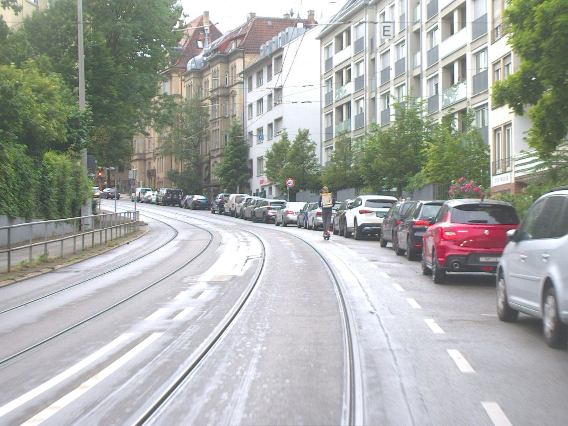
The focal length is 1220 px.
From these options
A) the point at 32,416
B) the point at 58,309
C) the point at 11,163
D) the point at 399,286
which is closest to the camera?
the point at 32,416

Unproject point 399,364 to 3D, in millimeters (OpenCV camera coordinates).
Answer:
(1030, 1336, 10826)

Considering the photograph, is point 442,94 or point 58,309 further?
point 442,94

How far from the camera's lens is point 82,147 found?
51.0 meters

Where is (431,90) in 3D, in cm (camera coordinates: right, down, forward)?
(927, -763, 7629)

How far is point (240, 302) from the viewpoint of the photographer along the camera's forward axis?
17.5 m

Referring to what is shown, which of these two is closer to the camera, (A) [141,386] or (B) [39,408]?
(B) [39,408]

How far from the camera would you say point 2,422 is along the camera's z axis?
325 inches

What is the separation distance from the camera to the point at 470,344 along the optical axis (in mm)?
12687

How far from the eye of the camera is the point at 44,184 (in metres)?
37.9

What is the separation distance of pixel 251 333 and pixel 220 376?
309 centimetres

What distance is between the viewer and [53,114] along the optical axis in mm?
39898

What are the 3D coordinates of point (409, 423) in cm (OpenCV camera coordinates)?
(84, 139, 810)

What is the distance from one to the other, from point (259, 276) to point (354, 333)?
395 inches

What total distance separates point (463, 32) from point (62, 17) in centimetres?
2480

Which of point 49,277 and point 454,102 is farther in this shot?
point 454,102

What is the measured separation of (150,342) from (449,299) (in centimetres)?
692

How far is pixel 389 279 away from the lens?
22.4 metres

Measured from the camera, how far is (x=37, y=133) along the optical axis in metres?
39.8

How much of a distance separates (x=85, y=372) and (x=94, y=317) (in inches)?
196

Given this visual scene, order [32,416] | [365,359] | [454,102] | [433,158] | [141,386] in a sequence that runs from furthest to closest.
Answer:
[454,102]
[433,158]
[365,359]
[141,386]
[32,416]

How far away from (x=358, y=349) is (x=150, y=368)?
2225 millimetres

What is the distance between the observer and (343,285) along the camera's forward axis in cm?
2022
